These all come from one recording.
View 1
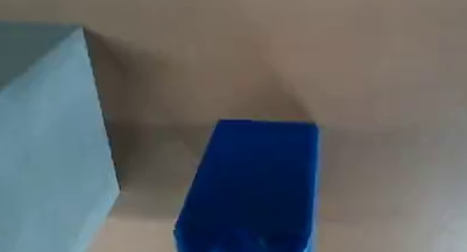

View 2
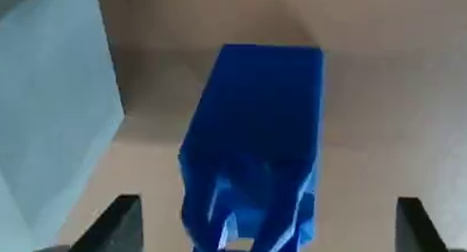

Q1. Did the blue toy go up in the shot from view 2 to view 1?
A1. no

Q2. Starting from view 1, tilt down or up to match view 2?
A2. down

